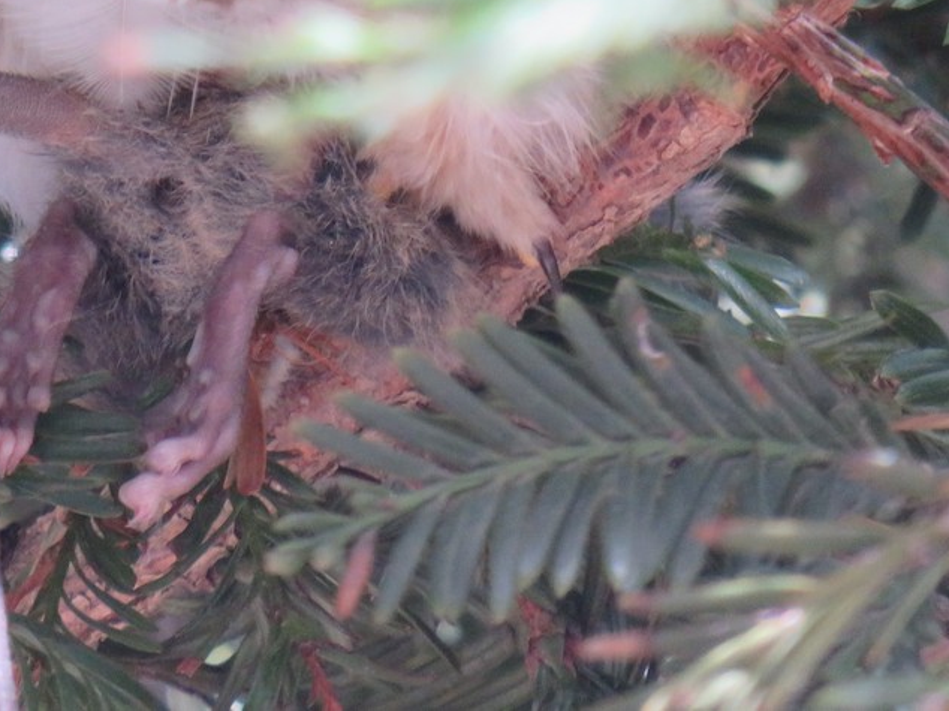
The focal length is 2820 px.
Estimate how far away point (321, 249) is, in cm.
24.9
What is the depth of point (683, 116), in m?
0.24
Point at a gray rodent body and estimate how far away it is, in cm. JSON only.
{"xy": [202, 214], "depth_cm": 25.1}
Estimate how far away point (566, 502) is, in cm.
19.5
